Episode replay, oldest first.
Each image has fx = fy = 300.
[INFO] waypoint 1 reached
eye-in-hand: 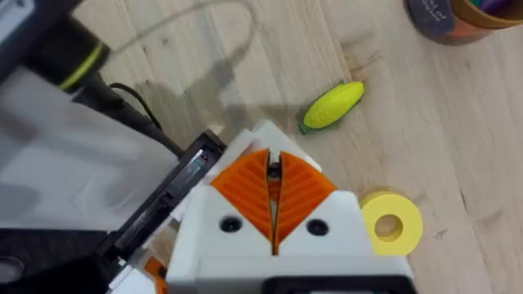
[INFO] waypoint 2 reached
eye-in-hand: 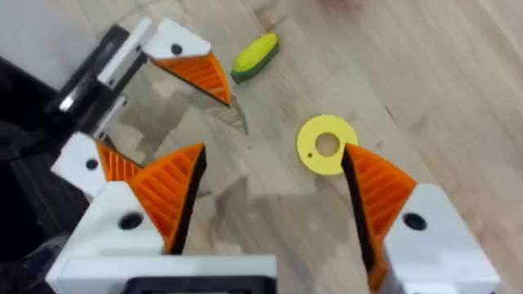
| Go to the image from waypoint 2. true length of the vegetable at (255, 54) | 4 in |
